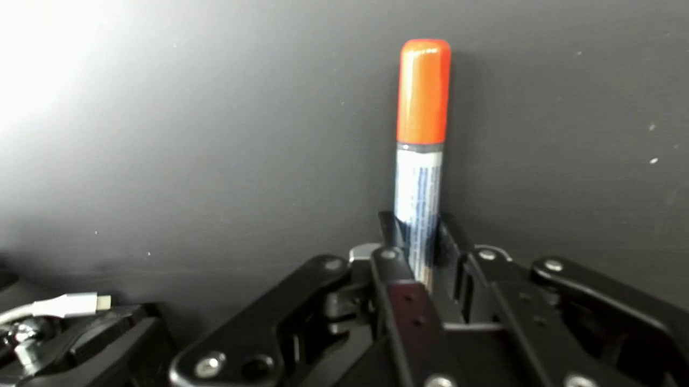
**Question:** Compare the depth of point column 227, row 64 and point column 110, row 209. Which is farther?
**Answer:** Point column 110, row 209

**Question:** I need to know which of point column 508, row 62 and point column 265, row 338 is farther from the camera.
**Answer:** Point column 508, row 62

**Question:** Where along the depth axis is point column 378, row 163, counting from the camera?
**Answer:** 17.6 centimeters

**Question:** What is the depth value of point column 47, row 28?
**Answer:** 19.0 centimeters

**Question:** please estimate depth for point column 11, row 35
**Answer:** 19.4 centimeters

**Question:** What is the distance between point column 11, row 35 and point column 47, row 28, measured point to point?
**Answer:** 2.2 centimeters

